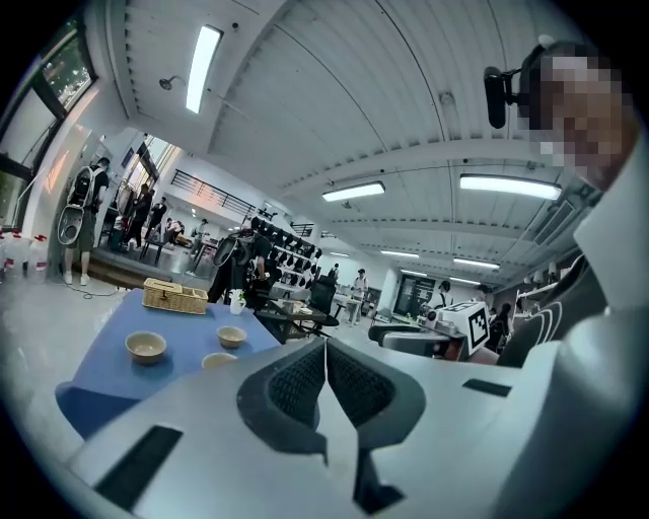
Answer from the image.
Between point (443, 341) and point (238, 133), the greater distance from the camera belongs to point (238, 133).
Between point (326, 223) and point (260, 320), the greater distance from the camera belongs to point (326, 223).
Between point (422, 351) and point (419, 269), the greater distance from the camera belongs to point (419, 269).
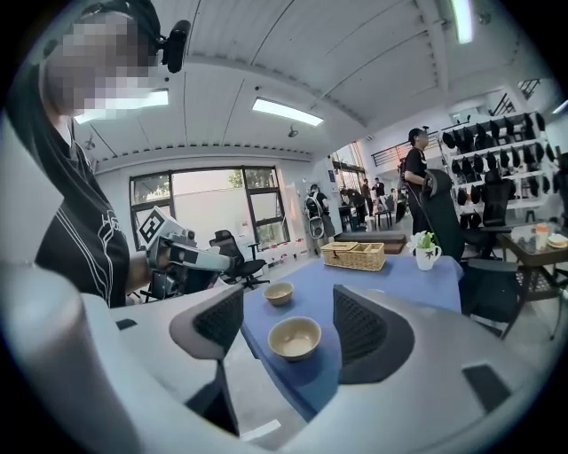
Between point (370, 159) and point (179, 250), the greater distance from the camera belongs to point (370, 159).
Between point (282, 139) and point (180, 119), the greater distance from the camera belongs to point (282, 139).
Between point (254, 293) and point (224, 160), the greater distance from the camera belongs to point (224, 160).
